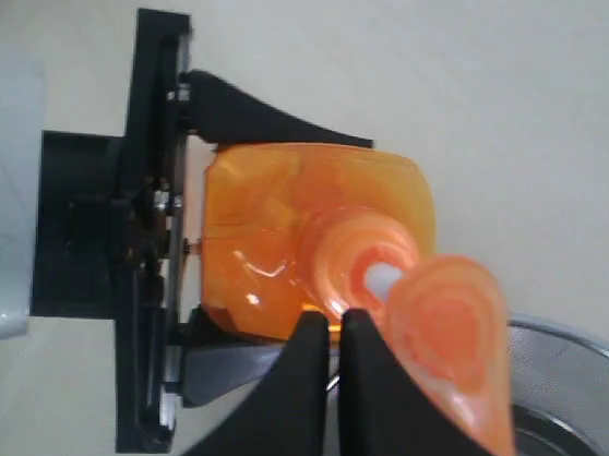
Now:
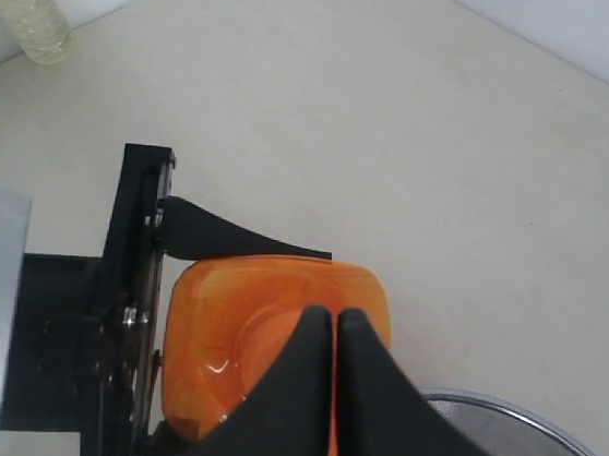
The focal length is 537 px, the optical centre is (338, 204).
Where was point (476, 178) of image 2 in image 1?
[546, 86]
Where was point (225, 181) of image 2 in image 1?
[265, 81]
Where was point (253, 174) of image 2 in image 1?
[296, 74]
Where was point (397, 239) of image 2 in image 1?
[452, 151]
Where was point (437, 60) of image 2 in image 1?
out of view
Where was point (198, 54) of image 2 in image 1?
out of view
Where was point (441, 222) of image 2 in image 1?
[502, 133]
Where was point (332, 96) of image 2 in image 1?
out of view
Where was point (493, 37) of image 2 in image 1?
out of view
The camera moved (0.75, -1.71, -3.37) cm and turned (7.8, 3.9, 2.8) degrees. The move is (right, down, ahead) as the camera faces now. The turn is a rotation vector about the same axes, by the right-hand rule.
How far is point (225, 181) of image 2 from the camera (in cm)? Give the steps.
Same point in image 1: (265, 81)
Lens distortion: small
Without the rotation = (265, 81) rotated by (-7.8, -3.9, -2.8) degrees = (225, 160)
Parallax in y = 160 - 181 = -21 px
Pixels from centre = 160 - 204 = -44 px
Depth = (focal length * move down - pixels from centre * move ahead) / parallax = (537 * (-1.71) - (-44) * (-3.37)) / (-21) = (-918.27 - 148.28) / (-21) = -1066.55 / (-21) = 50.8 cm
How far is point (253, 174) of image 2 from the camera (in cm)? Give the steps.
Same point in image 1: (296, 74)
Lens distortion: small
Without the rotation = (296, 74) rotated by (-7.8, -3.9, -2.8) degrees = (256, 152)
Parallax in y = 152 - 174 = -22 px
Pixels from centre = 152 - 204 = -52 px
Depth = (focal length * move down - pixels from centre * move ahead) / parallax = (537 * (-1.71) - (-52) * (-3.37)) / (-22) = (-918.27 - 175.24) / (-22) = -1093.51 / (-22) = 49.7 cm
